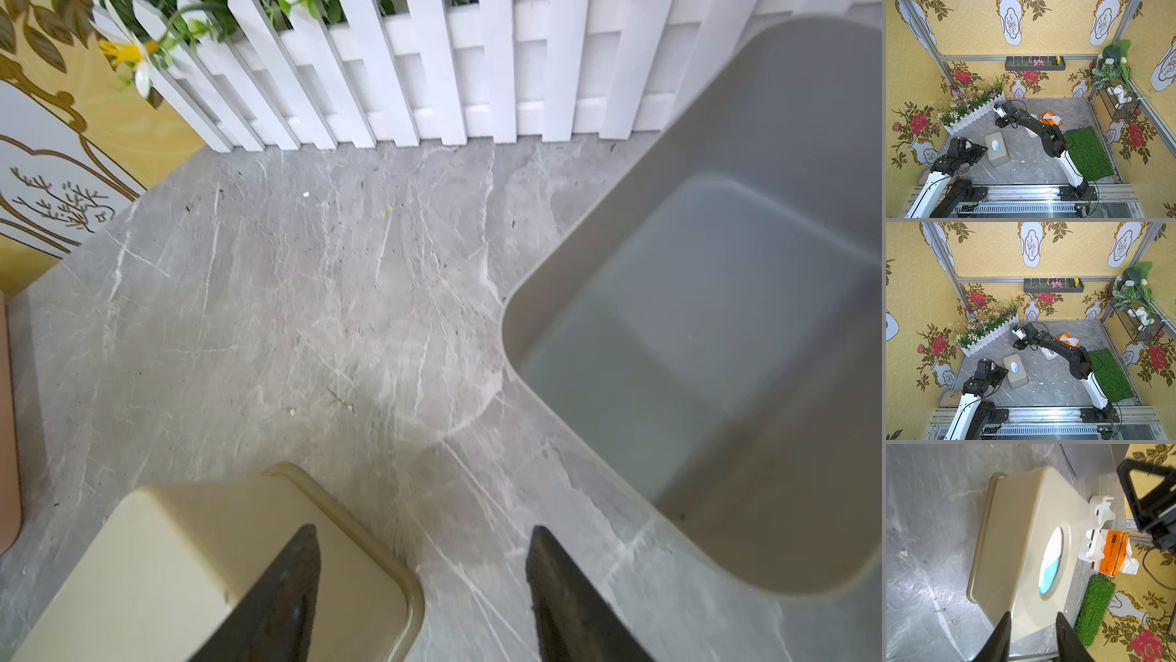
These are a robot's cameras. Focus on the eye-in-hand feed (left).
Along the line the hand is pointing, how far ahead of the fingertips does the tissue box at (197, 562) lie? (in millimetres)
24 mm
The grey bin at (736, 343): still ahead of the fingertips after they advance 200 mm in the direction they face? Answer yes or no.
no
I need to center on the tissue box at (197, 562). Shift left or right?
left
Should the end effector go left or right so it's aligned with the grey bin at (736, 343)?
right
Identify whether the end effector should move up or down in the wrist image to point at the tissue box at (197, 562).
down
